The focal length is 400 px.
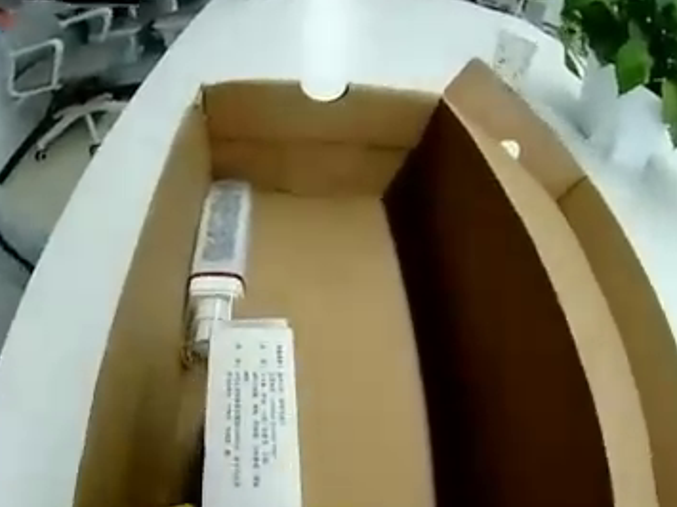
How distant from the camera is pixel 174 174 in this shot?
174mm

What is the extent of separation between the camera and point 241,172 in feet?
0.882

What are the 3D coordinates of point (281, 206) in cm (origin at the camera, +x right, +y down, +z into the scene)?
(-3.8, -3.2, 27.6)

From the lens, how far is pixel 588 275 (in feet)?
0.785

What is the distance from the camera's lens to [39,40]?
145.7 centimetres

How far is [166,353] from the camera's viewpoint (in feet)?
0.513

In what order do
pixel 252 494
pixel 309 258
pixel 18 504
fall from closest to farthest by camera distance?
pixel 252 494 < pixel 18 504 < pixel 309 258

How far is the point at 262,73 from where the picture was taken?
0.462 metres

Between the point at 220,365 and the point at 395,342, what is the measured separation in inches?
4.80

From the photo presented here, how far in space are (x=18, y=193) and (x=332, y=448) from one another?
1.971 meters

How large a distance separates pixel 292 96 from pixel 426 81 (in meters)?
0.343

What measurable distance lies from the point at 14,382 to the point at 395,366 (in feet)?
0.702

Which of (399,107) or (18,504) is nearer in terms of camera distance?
(18,504)

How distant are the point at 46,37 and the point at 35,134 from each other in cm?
56.9

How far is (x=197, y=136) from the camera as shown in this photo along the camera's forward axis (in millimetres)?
220

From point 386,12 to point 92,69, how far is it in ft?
4.519

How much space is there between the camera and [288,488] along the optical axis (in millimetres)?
93

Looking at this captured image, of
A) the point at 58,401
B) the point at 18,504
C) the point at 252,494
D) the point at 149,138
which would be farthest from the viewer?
the point at 149,138

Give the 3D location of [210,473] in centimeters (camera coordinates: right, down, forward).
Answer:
(-3.2, 5.8, 9.1)

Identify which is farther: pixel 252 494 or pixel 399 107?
pixel 399 107

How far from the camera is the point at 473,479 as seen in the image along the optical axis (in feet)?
0.517

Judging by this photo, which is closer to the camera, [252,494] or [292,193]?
[252,494]

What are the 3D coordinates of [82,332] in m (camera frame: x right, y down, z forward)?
(-0.144, 0.042, 0.193)
